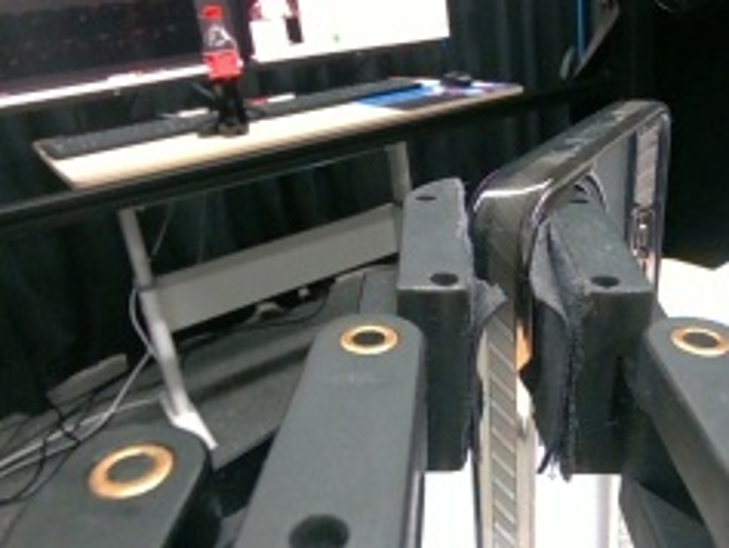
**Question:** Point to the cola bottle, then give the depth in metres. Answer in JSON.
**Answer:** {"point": [216, 44], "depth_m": 1.3}

